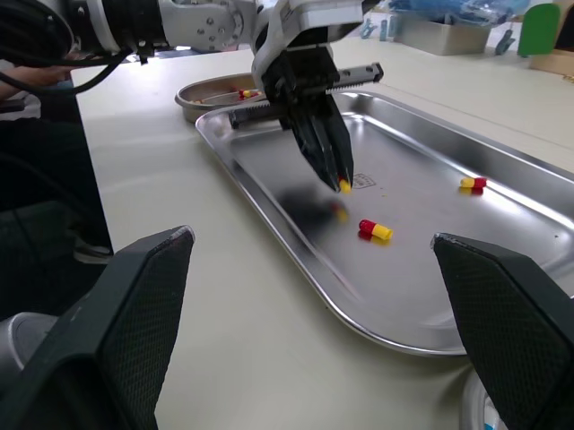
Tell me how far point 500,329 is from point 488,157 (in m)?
0.252

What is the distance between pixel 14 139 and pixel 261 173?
86.8 cm

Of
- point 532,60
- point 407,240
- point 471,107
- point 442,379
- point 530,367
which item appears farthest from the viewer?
point 532,60

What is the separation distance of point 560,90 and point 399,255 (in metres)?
0.450

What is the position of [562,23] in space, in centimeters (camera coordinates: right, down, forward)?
(42.2, -29.0, 52.3)

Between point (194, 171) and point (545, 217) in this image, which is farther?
point (194, 171)

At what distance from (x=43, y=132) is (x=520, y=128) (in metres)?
1.028

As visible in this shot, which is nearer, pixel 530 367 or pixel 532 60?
pixel 530 367

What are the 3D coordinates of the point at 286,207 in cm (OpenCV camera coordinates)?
(0.1, -0.6, 25.9)

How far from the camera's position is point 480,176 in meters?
0.286

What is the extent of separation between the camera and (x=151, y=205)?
26.8cm

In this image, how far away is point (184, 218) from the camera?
0.832 feet

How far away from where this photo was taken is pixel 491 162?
281mm

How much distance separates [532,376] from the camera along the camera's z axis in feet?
0.209

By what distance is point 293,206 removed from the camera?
0.851 ft

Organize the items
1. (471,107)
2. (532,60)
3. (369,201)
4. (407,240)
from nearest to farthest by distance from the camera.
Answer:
(407,240)
(369,201)
(471,107)
(532,60)

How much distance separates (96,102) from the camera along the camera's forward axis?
46.3 cm

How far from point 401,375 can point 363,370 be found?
16mm

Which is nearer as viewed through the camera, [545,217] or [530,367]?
[530,367]

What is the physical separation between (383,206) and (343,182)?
3.5 centimetres

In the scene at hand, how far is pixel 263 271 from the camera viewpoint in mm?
207

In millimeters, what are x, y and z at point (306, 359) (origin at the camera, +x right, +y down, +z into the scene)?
(10, 67, 160)

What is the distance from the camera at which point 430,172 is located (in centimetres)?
29.8
